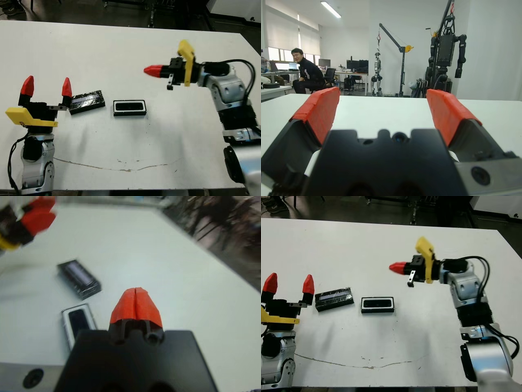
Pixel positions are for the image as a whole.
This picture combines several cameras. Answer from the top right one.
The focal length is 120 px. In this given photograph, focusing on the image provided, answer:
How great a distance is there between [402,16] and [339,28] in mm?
2239

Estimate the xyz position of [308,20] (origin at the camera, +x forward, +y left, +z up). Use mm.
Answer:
(3878, 2406, 2638)

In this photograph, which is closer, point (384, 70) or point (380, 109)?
point (380, 109)

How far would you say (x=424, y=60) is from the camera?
291.3cm

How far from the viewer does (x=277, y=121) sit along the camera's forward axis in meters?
0.331

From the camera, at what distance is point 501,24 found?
7.210 feet

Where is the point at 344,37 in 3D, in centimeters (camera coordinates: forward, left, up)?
(398.9, 127.8, 211.1)

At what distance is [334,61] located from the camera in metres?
4.222

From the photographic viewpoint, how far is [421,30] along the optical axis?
277.4 cm

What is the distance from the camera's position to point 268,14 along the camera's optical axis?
2856 mm

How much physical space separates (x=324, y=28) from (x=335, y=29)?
1.250ft

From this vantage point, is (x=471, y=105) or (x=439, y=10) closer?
(x=471, y=105)

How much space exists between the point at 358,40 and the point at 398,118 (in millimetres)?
4179

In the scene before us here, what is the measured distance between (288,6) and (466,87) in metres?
5.060

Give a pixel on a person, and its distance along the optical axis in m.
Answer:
(305, 74), 2.369 m

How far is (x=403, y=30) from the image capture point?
2.825 m

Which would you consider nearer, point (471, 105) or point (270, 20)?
point (471, 105)

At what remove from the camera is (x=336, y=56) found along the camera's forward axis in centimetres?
417.1
